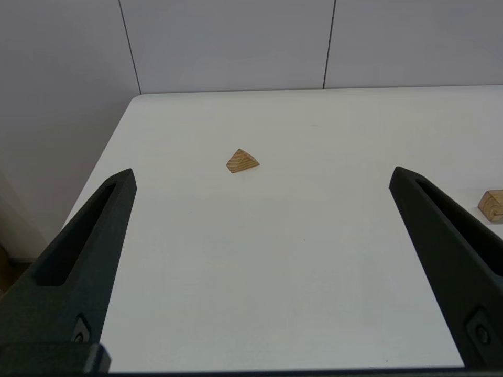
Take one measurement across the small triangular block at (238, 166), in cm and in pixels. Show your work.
True size ≈ 4.2 cm
Endpoints: (232, 173), (250, 155)
Size in the image = √((250 - 232)² + (173 - 155)²) = 25 px
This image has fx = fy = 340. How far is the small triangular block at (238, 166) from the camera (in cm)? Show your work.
Distance = focal length × true size / size in the image = 340 × 4.2 / 25 = 57.1 cm
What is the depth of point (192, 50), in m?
0.672
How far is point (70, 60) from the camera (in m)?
0.689
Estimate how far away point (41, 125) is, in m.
0.798
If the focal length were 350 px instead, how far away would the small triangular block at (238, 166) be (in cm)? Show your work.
Distance = focal length × true size / size in the image = 350 × 4.2 / 25 = 58.8 cm
